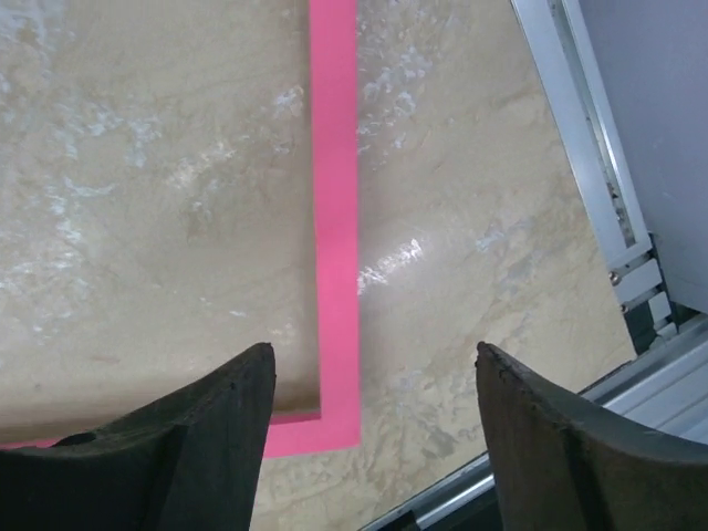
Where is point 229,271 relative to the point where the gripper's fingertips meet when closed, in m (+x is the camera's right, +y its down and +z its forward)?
(-0.073, -0.025, 0.112)

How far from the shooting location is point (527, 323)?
0.302 m

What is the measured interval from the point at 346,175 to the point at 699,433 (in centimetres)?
34.3

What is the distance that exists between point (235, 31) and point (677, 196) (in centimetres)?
28.8

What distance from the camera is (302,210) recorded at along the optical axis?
10.18 inches

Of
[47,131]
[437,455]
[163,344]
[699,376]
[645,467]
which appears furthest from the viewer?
[699,376]

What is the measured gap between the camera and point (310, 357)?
0.281m

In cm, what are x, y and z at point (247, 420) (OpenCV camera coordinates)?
(-2.5, 3.7, 11.5)

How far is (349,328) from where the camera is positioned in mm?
258

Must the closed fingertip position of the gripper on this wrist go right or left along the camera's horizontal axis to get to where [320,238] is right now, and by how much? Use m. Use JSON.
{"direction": "left", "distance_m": 0.023}

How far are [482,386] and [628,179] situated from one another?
24.6cm

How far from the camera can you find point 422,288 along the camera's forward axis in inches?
11.12

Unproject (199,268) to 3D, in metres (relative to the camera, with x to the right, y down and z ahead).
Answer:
(-0.081, 0.002, 0.257)

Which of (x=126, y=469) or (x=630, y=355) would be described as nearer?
(x=126, y=469)

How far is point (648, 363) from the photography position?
0.333 meters

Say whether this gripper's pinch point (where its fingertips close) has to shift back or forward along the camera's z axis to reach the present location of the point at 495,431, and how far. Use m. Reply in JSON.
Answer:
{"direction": "back", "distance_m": 0.026}

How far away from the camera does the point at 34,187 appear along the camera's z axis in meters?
0.234

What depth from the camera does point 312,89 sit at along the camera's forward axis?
0.226 metres

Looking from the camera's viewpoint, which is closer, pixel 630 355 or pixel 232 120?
pixel 232 120

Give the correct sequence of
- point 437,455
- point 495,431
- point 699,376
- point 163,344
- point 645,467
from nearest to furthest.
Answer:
point 645,467, point 495,431, point 163,344, point 437,455, point 699,376

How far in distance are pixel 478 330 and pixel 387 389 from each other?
0.222 ft

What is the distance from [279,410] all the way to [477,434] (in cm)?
13.4

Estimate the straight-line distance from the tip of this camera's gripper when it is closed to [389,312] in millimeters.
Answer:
136

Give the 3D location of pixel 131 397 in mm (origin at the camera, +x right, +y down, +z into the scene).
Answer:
(-122, 72, 268)

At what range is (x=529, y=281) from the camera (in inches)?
11.60

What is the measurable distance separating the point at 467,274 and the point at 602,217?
102mm

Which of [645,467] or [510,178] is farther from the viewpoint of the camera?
[510,178]
